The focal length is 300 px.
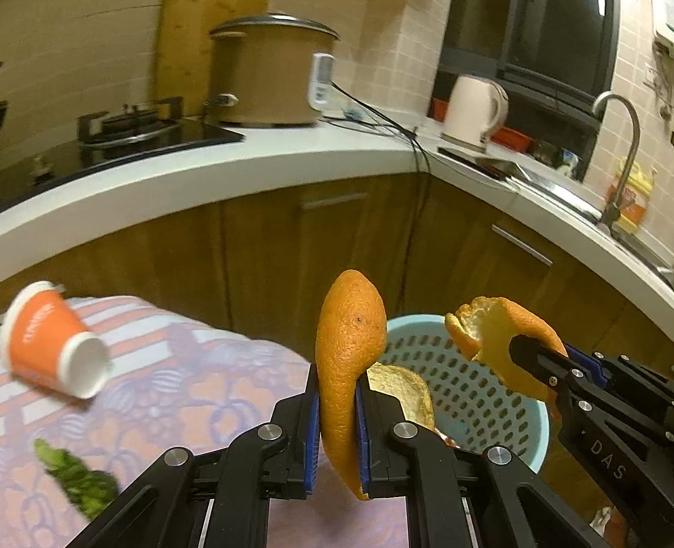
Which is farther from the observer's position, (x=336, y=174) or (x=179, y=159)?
(x=336, y=174)

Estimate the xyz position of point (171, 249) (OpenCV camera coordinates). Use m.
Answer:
(-0.210, -0.034, 0.344)

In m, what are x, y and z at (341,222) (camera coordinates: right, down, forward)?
(0.008, -0.094, 0.550)

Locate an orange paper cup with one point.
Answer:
(50,339)

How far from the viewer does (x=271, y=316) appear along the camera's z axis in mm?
555

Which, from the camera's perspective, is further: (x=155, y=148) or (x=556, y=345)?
(x=155, y=148)

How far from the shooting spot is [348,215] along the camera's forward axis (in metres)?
0.56

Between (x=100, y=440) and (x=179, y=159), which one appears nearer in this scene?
(x=100, y=440)

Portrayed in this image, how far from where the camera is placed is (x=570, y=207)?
0.57 m

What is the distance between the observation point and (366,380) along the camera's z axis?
9.8cm

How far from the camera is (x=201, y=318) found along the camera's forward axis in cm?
43.5

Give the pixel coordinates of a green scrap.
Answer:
(77, 475)

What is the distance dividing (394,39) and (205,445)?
1.20m

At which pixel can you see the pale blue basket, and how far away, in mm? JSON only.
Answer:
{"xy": [487, 405], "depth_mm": 384}

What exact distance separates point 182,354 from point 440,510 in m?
0.24

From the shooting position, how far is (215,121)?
0.51 metres

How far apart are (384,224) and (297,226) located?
232 mm

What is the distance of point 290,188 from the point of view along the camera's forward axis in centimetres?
42.6

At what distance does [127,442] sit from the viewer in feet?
0.50

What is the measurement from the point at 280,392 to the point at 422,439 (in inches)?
6.90

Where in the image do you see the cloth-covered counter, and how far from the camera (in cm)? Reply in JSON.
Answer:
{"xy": [191, 415], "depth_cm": 18.7}
